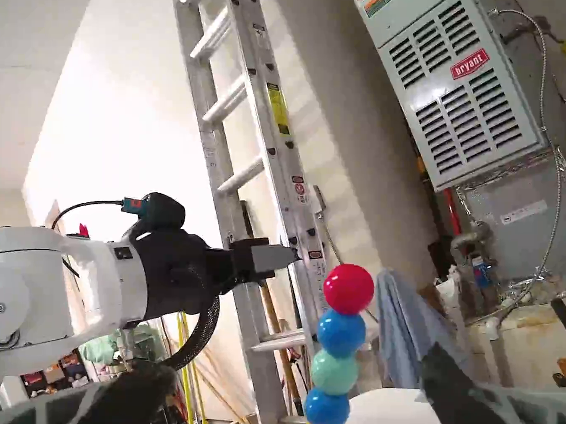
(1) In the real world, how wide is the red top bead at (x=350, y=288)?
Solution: approx. 1.7 centimetres
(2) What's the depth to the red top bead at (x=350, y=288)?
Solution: approx. 13.5 centimetres
